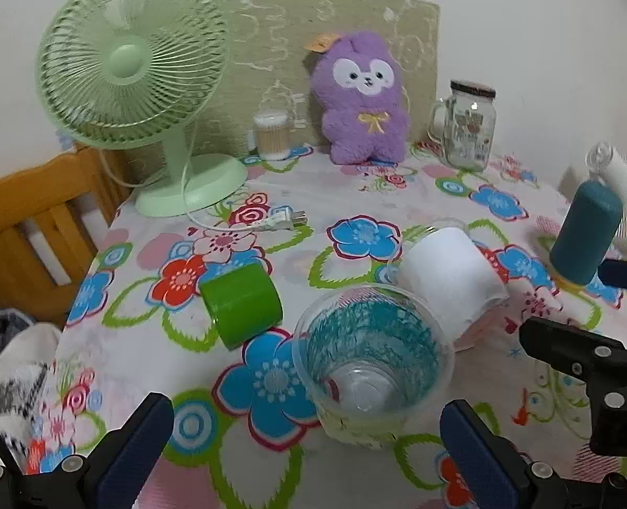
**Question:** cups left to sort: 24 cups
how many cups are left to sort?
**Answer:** 24 cups

**Question:** Is it more than 40 centimeters from the camera to the green cup located at (242, 303)? Write 1 for yes and 0 for no.
**Answer:** 0

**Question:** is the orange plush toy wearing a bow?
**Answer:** yes, but the plush is purple

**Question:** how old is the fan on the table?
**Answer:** can't tell from the photo

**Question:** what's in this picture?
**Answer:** A table with a floral cloth holds a pale green fan, a purple plush toy, a glass jar mug and several cups, with black gripper parts in the foreground.

